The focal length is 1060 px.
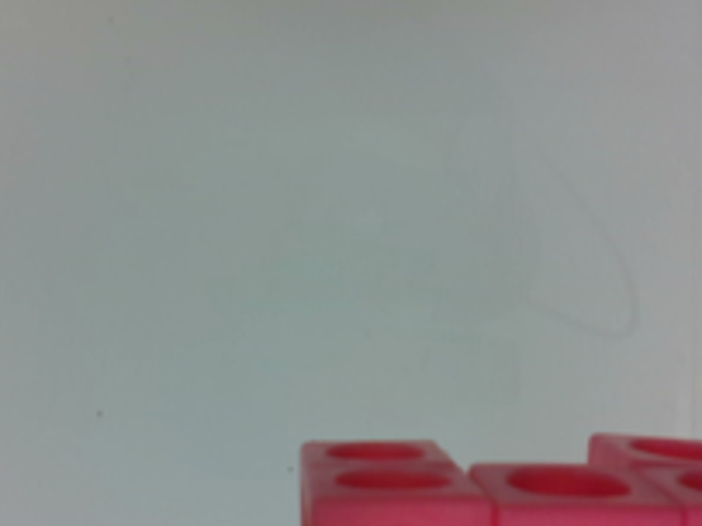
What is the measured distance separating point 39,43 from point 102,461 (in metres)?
0.118

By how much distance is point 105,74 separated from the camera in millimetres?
296

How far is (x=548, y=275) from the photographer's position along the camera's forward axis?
0.998 feet

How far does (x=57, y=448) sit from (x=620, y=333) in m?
0.162

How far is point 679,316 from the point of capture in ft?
1.008

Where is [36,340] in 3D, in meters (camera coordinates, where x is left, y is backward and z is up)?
(0.088, -0.293, -0.022)

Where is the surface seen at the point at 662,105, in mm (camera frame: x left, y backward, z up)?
(-86, -308, 44)

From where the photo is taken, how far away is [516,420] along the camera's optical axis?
303 millimetres

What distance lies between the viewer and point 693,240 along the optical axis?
30.8 cm

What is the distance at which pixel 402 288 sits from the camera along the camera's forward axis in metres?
0.301

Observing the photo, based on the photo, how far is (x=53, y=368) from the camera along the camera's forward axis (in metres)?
0.293

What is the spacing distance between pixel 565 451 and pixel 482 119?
0.317 feet

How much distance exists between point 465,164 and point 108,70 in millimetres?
103

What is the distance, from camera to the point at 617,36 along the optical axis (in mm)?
307

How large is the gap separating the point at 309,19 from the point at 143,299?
0.091 metres

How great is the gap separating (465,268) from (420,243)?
0.047 ft

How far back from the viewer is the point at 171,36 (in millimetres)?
297

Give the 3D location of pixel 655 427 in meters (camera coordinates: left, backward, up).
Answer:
(-0.086, -0.306, -0.047)
